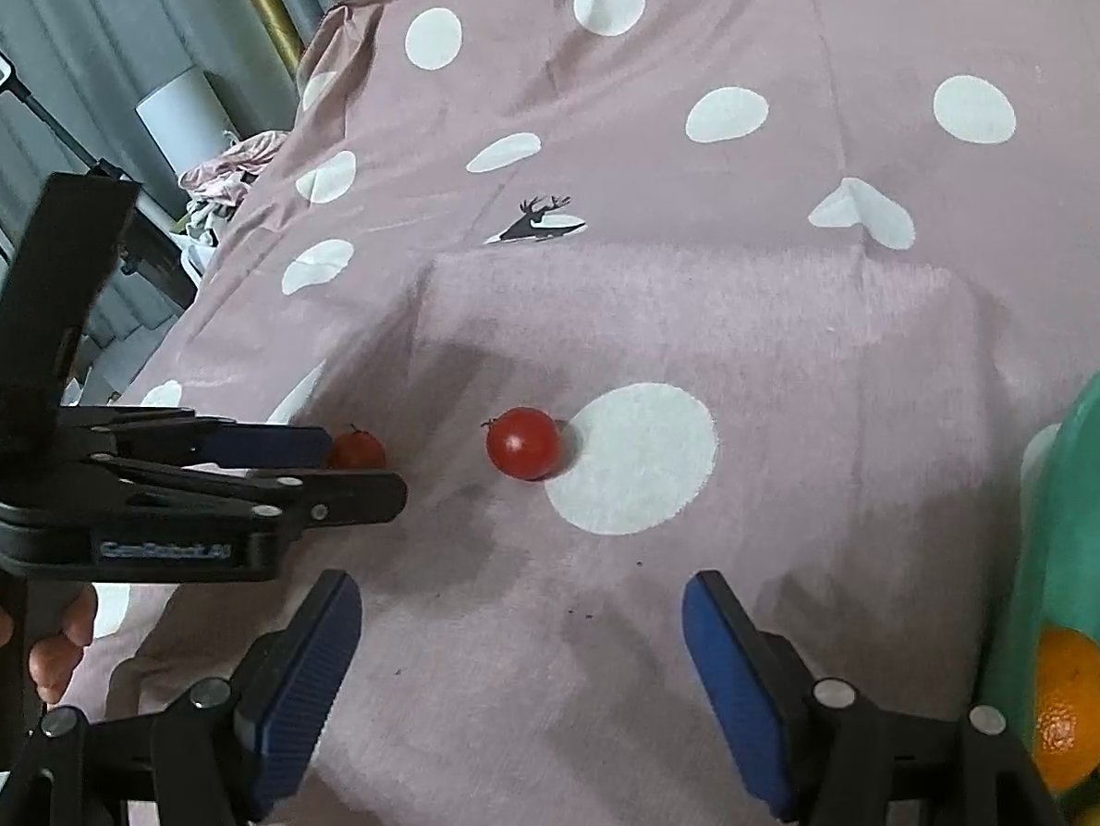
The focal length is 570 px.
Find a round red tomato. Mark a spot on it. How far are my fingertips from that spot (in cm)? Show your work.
Where the fingertips would meet: pixel (534, 590), depth ≈ 12.9 cm
Round red tomato: pixel (522, 441), depth ≈ 21.6 cm
Forward = object depth - fingertip depth = 21.6 - 12.9 = 8.7 cm
Right of the fingertips ≈ -0.4 cm
Down from the fingertips ≈ -3.4 cm
Total distance = √(forward² + right² + down²) = √(8.7² + (-0.4)² + (-3.4)²) = 9.3 cm
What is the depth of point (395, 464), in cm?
25.8
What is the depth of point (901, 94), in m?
0.30
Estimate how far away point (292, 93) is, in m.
1.00
